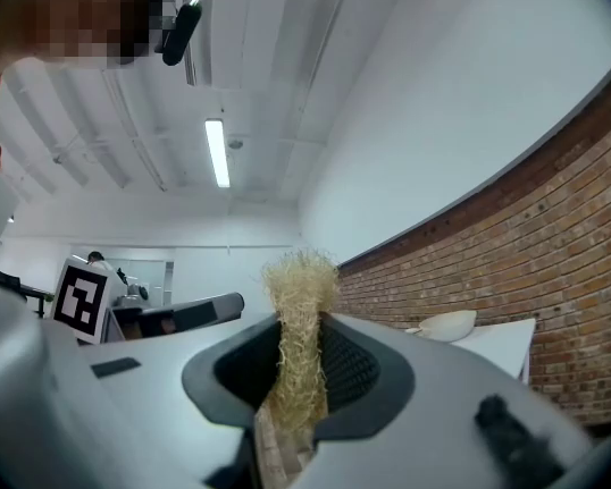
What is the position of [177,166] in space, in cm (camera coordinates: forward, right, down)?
(263.8, -247.6, -148.0)

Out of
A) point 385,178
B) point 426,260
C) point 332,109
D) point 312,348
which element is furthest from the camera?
point 332,109

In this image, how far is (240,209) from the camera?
3.495 m

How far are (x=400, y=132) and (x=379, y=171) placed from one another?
1.217 feet

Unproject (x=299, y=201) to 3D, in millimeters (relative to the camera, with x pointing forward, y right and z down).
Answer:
(3707, -136, -953)

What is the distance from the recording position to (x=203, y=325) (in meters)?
0.145

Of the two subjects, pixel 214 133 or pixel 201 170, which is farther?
pixel 201 170

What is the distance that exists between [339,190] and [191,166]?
9.202ft

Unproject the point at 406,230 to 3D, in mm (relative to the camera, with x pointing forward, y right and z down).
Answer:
(1170, 743, -91)

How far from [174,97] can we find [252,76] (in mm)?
1429

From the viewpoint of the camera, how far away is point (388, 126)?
1164 mm

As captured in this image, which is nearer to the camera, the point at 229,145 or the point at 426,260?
the point at 426,260

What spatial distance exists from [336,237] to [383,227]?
2.758 ft

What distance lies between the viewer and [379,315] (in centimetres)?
161.1

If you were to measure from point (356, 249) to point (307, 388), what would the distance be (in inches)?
69.10

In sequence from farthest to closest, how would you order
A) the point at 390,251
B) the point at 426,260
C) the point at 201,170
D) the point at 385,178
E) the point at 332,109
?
the point at 201,170 > the point at 332,109 > the point at 390,251 > the point at 385,178 > the point at 426,260

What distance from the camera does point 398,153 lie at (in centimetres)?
113.1

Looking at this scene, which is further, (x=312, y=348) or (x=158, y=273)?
(x=158, y=273)

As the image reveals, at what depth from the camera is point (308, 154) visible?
2.557 meters

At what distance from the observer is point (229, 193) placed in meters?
3.311

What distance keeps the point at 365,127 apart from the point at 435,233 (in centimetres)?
120.5

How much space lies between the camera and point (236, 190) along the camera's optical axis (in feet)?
10.675

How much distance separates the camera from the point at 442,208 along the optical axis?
855mm
